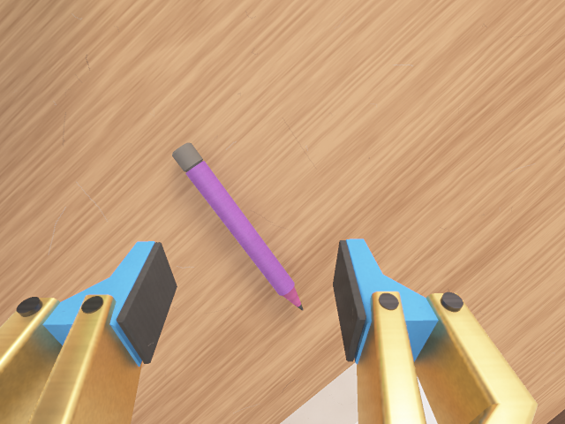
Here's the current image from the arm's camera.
What's the as-the-crow-flies distance from the spot at pixel (x=267, y=250) to the pen at pixel (x=236, y=221)? No need to be exact.
Answer: 22 mm
What's the camera depth reading for the pen at pixel (x=236, y=221)? No need to be exact.
Answer: 138 mm
Camera distance of the spot at pixel (x=223, y=342)? No need to be exact.
Answer: 163 mm
How far is the spot at pixel (x=267, y=250) from where the picture was taken? No need to be exact.
Answer: 145 mm
Tell me the distance between the spot at pixel (x=74, y=116) and the spot at pixel (x=377, y=179). No need to be exact.
Answer: 149 mm
What's the depth to the spot at pixel (x=377, y=179)? No need to be exact.
Answer: 154 mm
What's the 3D distance the spot at pixel (x=313, y=345) to the spot at pixel (x=95, y=48)? No need to be exact.
Answer: 188 mm
need distance the spot at pixel (x=334, y=388) to the spot at pixel (x=223, y=342)
No need to be exact.
Answer: 73 mm
